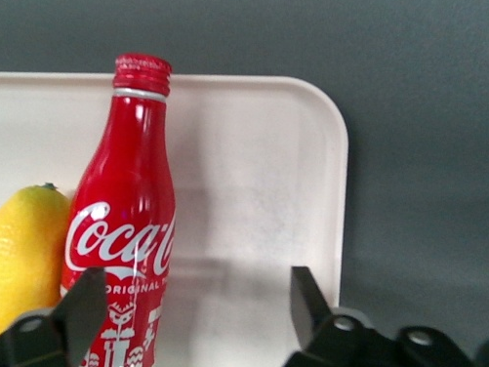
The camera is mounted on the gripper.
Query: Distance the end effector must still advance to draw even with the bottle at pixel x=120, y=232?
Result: 0.010 m
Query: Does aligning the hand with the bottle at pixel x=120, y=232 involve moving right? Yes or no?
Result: no
